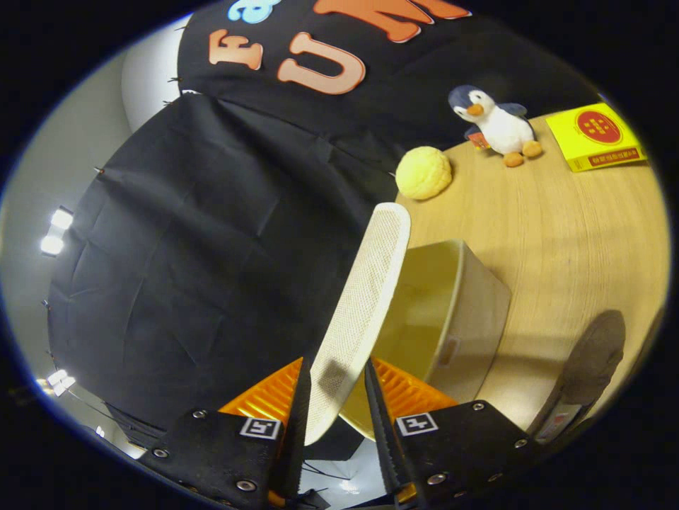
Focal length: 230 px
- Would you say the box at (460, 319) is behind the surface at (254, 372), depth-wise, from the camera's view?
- No.
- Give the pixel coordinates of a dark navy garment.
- I'd need a view that shows the dark navy garment, and this one doesn't.
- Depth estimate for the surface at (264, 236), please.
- I'd say 89.5 cm.
